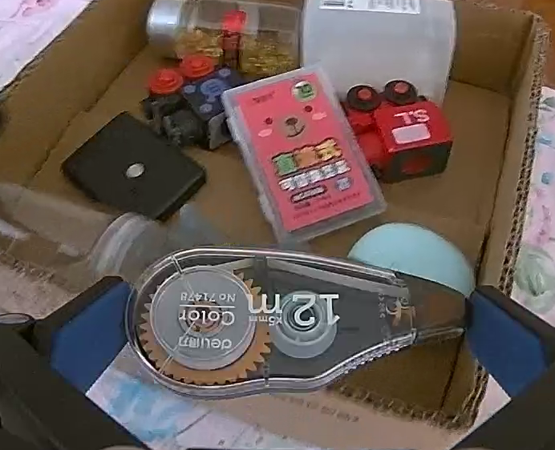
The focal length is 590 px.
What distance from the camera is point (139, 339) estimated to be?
130mm

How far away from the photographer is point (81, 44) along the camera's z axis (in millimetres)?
319

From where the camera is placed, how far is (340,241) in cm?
29.3

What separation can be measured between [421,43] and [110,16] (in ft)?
0.604

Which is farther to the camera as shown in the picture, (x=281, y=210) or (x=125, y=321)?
(x=281, y=210)

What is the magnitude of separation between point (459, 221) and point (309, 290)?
17.8 cm

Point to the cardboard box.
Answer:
(520, 115)

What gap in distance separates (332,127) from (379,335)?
17.7 cm

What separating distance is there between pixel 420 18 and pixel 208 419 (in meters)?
0.226

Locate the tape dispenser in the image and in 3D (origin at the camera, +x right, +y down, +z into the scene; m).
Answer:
[273, 318], at (-0.001, 0.021, 0.135)

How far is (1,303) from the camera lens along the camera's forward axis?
26.8cm

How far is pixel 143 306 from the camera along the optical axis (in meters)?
0.134

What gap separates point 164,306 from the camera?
0.440 feet

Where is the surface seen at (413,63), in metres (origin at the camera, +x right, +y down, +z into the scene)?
(0.073, -0.086, 0.308)

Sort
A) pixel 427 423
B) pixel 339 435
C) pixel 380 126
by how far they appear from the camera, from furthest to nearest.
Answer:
pixel 380 126 → pixel 339 435 → pixel 427 423

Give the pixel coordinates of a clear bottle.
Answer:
(57, 222)

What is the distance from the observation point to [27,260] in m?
0.239

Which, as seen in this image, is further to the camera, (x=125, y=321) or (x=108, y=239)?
(x=108, y=239)

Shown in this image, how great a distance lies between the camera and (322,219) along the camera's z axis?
28.2cm

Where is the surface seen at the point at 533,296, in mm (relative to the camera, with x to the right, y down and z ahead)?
(130, 39, 285)
